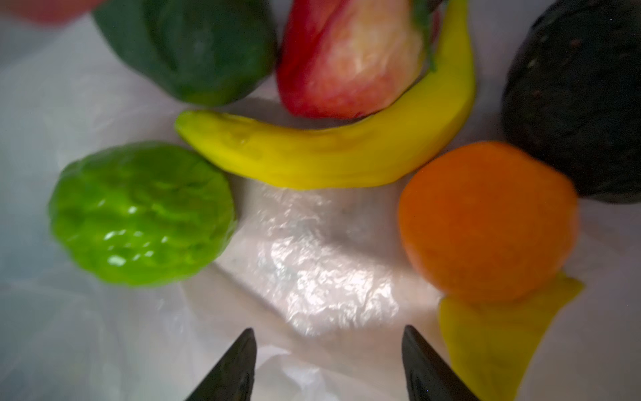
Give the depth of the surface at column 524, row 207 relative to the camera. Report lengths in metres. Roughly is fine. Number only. 0.08
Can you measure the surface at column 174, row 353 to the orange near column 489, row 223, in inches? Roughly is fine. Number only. 9
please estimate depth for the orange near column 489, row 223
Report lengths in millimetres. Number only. 82
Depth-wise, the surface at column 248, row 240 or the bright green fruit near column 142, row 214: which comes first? bright green fruit near column 142, row 214
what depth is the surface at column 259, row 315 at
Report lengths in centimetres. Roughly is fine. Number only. 16
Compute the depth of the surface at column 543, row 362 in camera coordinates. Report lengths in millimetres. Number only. 129
